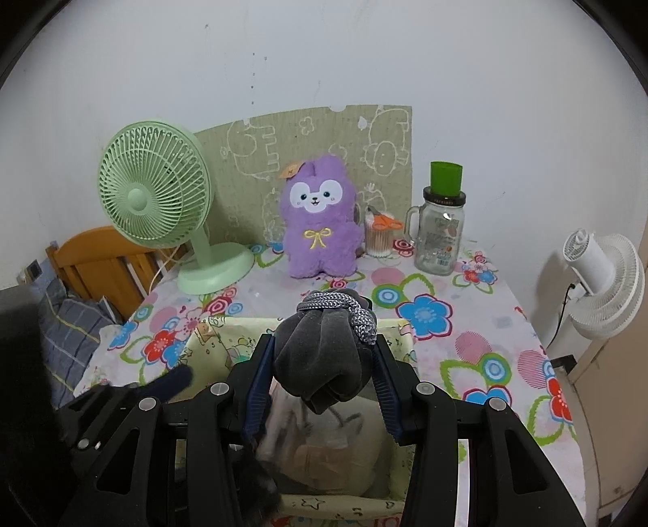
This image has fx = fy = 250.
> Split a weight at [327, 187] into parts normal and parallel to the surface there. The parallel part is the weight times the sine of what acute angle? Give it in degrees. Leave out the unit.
37
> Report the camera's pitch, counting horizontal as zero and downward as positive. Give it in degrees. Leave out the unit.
32
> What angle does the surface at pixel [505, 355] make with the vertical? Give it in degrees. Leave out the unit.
90
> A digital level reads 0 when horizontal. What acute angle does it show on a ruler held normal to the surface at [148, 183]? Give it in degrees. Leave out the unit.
4
